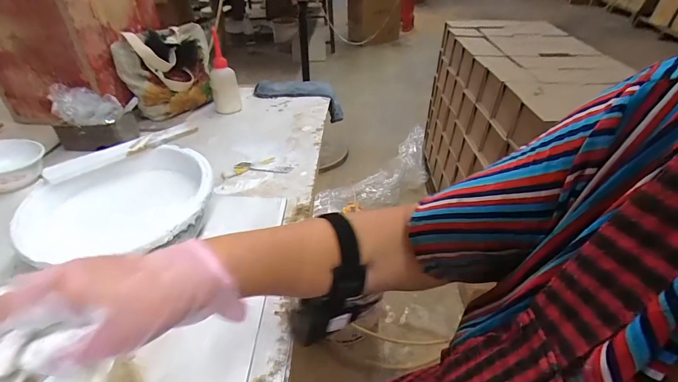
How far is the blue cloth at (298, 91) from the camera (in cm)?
94.0
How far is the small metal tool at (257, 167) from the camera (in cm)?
63.1
